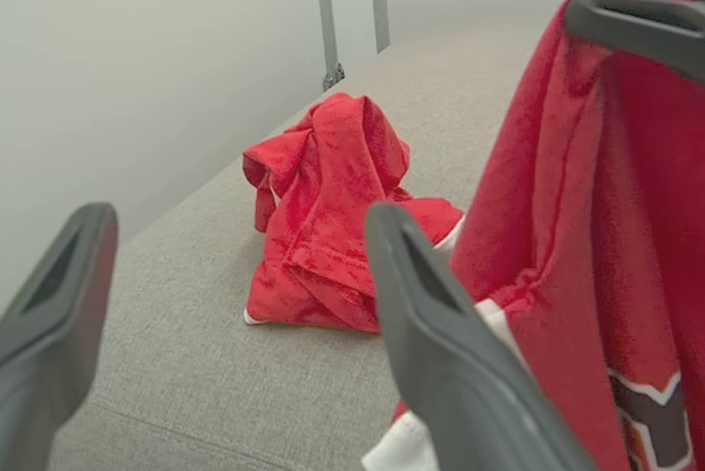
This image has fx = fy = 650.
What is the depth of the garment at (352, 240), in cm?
39.3
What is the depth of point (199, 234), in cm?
54.3
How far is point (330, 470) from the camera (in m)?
0.326
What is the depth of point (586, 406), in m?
0.178
